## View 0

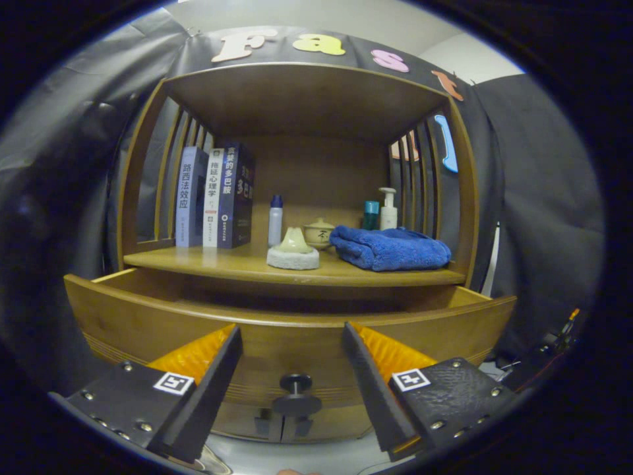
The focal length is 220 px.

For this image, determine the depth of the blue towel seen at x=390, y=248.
28.9 cm
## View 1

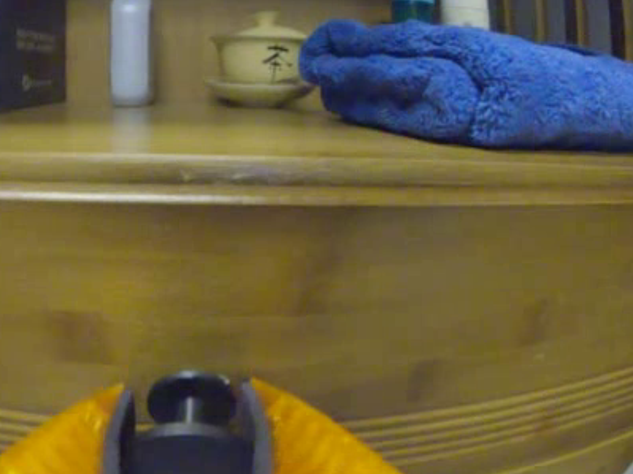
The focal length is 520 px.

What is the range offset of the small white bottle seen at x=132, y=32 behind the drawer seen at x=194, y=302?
19.6 cm
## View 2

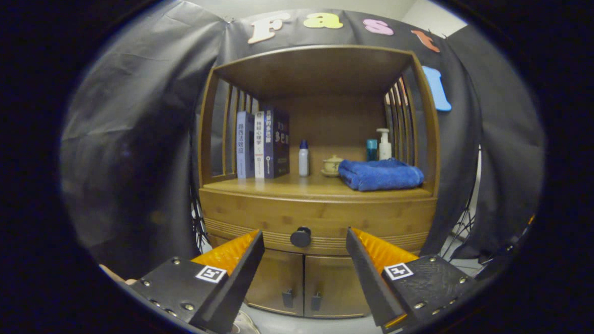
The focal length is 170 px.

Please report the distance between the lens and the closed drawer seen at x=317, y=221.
29.1 cm
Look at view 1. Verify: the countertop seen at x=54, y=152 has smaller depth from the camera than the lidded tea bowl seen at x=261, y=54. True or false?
True
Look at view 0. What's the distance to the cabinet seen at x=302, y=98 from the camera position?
36.7 cm
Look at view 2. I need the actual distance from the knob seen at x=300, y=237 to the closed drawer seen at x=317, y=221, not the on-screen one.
4.7 cm
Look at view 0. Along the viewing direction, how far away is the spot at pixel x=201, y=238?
43.5 cm
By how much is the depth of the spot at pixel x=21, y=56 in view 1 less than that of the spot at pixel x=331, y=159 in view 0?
27.8 cm
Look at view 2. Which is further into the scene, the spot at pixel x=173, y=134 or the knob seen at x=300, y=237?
The spot at pixel x=173, y=134
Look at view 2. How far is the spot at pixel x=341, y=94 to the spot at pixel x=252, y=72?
36.6 cm
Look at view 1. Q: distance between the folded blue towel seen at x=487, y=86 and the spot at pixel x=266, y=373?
14.0 cm
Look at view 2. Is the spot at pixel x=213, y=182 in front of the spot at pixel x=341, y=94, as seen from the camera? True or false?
True
